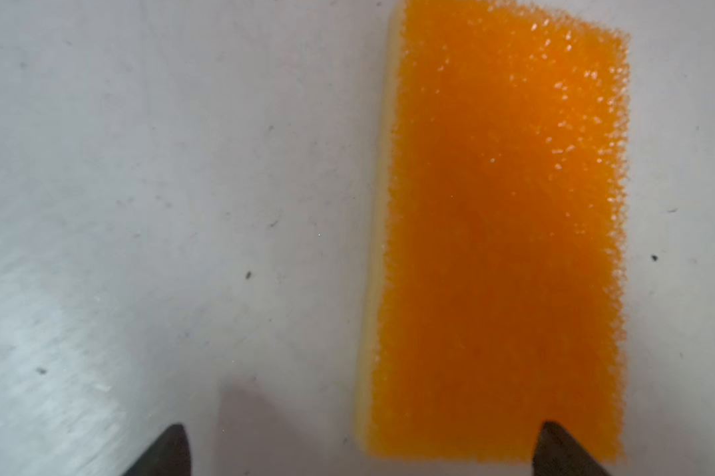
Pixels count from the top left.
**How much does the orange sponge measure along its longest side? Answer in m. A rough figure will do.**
0.13

